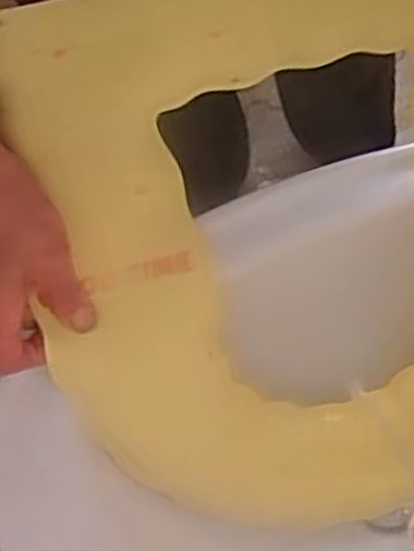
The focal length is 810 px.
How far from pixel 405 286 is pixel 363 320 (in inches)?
1.93

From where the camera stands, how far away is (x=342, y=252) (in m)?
0.721

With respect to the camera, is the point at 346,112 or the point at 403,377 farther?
the point at 346,112

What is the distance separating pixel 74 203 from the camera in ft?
1.618

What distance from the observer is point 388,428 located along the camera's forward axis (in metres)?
0.577

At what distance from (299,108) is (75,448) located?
0.669m

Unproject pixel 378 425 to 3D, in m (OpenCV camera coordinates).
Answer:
(0.123, 0.107, 0.578)

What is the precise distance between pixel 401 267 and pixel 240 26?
299 millimetres

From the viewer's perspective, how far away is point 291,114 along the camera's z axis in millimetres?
1102

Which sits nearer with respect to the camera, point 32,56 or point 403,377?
point 32,56

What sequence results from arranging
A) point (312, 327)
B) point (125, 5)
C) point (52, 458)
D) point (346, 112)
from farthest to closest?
1. point (346, 112)
2. point (312, 327)
3. point (52, 458)
4. point (125, 5)

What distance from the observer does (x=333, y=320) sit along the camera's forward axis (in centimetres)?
72.2

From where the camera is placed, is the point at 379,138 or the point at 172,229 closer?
the point at 172,229

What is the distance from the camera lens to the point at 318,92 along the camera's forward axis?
1055 mm

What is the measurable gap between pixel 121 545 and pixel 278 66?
12.78 inches

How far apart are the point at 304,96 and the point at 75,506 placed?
0.685m

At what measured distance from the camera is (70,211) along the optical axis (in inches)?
19.43

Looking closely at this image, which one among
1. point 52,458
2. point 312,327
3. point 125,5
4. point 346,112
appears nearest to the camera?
point 125,5

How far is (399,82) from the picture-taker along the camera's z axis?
107.7 cm

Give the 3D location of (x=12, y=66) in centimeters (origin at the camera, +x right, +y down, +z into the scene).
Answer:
(-11.1, -12.0, 47.0)

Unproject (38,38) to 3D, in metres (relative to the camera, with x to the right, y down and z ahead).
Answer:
(-0.096, -0.136, 0.468)

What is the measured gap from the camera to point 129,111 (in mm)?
496

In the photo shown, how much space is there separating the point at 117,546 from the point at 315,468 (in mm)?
144
